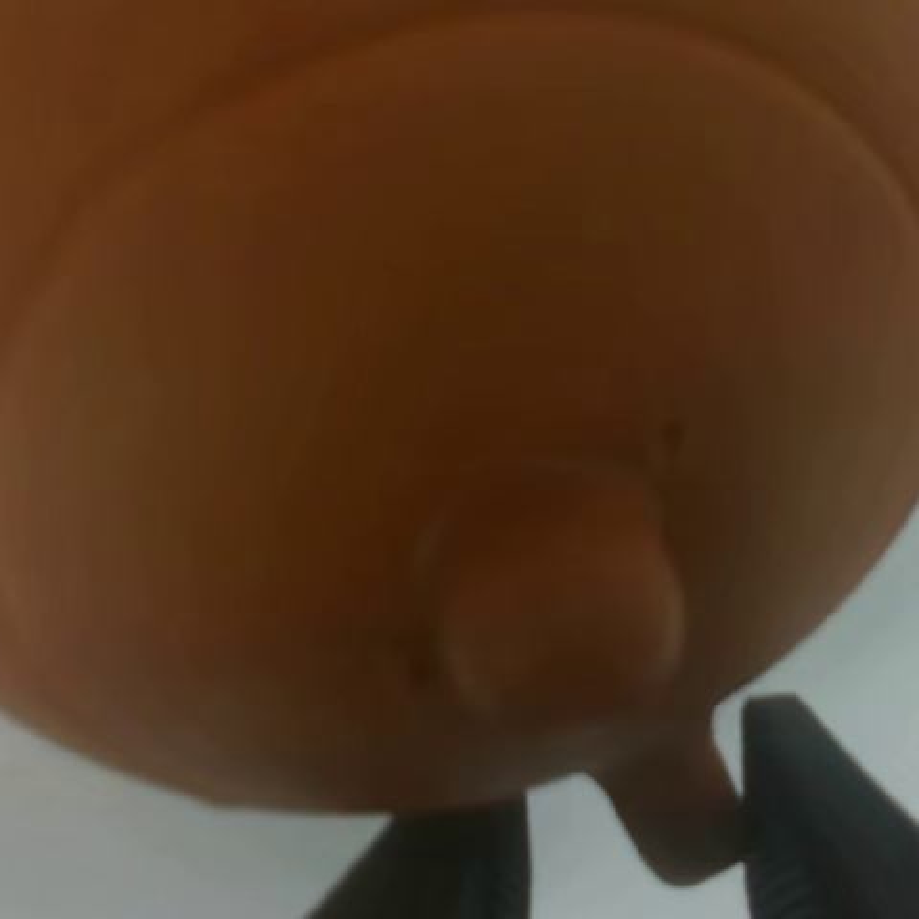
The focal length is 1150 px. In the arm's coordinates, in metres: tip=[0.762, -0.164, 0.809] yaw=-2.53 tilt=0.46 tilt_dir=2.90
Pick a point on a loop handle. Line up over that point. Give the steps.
Loop handle: at (669, 824)
Spot straight below the gripper: (622, 762)
Error right in the image ≈ 0.000 m
Error up in the image ≈ 0.007 m (measured parallel to the ground, though from here the point appears below the landing spot)
Image right, in the arm's axes = (cos(yaw), sin(yaw)) = (cos(-2.53), sin(-2.53)) = (-0.819, -0.574)
Image up, in the arm's axes = (-sin(yaw), cos(yaw)) = (0.574, -0.819)
Move = error right × image right + error up × image up = 0.000 × (-0.819, -0.574) + 0.007 × (0.574, -0.819) = (0.004, -0.006) m
Target = tip + move = (0.762, -0.164) + (0.004, -0.006) = (0.766, -0.170) m
Length of the move = √(0.004² + (-0.006)²) = 0.007 m
Lined up before the move (within 0.02 m)? 0.007 < 0.02, so yes
